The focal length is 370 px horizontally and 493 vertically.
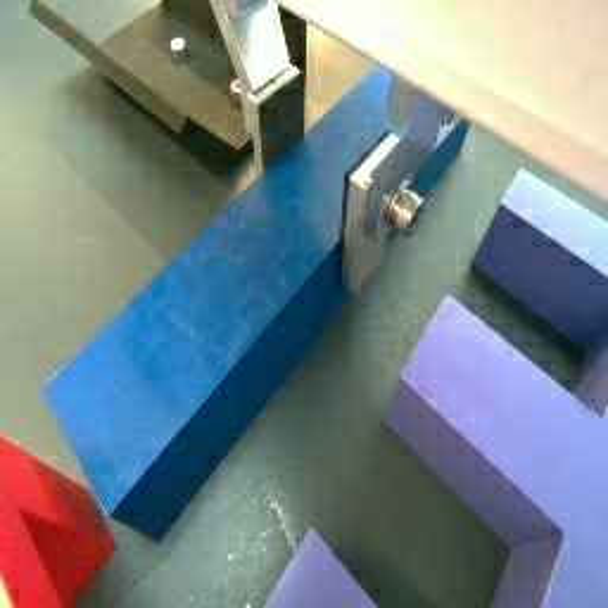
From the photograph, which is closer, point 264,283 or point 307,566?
point 307,566

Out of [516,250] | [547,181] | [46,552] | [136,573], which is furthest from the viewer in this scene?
[547,181]

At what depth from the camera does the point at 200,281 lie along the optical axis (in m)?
0.118

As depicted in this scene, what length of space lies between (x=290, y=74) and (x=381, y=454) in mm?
107

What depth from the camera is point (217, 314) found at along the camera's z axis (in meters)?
0.112

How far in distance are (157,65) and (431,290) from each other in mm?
186

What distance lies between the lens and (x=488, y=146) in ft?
0.663

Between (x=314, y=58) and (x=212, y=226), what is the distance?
150mm

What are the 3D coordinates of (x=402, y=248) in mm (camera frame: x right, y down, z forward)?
(49, -19, 173)

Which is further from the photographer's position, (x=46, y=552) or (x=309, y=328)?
(x=309, y=328)

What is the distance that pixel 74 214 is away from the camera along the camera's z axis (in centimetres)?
18.1

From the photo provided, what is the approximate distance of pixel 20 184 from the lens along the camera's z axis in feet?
0.624

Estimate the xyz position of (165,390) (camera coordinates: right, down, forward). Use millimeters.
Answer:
(-36, 18, 101)

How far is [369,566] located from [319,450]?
1.28 inches

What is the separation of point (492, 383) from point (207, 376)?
0.281 feet

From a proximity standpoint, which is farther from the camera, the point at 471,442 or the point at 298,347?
the point at 298,347

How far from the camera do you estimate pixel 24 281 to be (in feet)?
0.542

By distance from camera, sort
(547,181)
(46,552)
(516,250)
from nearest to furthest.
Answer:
1. (46,552)
2. (516,250)
3. (547,181)

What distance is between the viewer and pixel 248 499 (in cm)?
12.8

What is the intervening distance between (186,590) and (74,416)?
55 mm

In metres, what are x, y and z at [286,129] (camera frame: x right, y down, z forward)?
(-0.004, -0.049, 0.139)

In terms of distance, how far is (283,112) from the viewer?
134 mm

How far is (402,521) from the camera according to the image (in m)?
0.125
